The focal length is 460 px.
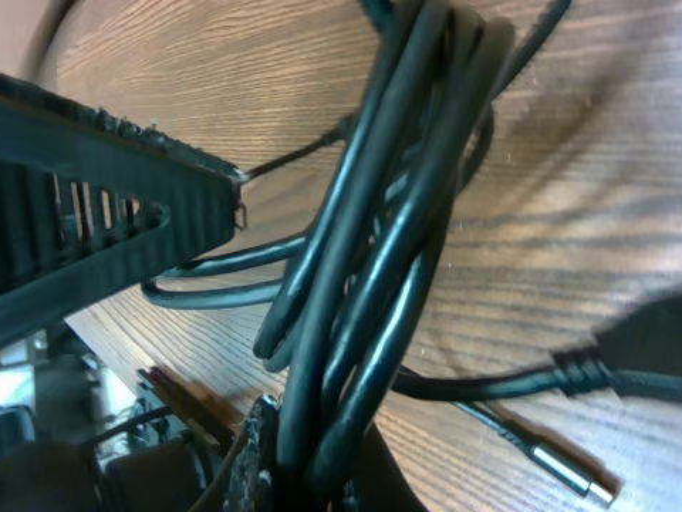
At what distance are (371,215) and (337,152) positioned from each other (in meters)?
0.194

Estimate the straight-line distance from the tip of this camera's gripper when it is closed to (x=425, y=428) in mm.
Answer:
148

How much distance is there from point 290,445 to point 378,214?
0.038 metres

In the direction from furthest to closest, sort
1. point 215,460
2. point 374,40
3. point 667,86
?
point 215,460, point 374,40, point 667,86

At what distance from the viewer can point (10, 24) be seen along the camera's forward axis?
66.8 centimetres

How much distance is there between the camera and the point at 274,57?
11.56 inches

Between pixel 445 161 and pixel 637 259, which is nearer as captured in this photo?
pixel 445 161

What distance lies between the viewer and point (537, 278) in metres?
0.182

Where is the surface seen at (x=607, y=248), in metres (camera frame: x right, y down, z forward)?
(0.093, -0.003, 0.163)

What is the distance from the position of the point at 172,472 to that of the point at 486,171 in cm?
28.6

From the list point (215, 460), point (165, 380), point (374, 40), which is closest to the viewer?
point (374, 40)

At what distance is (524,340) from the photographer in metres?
0.187

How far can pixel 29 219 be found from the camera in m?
0.098

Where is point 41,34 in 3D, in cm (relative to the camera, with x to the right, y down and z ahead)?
(-46.7, -34.6, 69.9)

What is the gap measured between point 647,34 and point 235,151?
10.07 inches

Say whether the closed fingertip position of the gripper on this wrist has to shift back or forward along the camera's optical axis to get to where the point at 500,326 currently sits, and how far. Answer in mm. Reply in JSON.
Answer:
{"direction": "forward", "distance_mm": 100}

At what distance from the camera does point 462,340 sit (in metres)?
0.208

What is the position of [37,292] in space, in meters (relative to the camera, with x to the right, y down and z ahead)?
(-0.067, 0.008, 0.099)

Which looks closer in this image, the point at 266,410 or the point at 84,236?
the point at 266,410

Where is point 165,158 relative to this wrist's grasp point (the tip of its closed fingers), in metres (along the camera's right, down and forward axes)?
(-0.039, -0.057, 0.013)

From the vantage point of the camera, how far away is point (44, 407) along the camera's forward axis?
333.6 centimetres

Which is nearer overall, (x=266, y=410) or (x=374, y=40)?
(x=266, y=410)

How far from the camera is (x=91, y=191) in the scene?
4.04 inches

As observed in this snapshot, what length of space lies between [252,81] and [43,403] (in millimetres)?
3897

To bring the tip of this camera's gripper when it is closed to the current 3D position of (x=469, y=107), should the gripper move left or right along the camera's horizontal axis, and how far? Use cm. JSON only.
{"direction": "right", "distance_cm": 2.2}

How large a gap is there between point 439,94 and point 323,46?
0.701 feet

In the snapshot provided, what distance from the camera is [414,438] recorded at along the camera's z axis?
9.15 inches
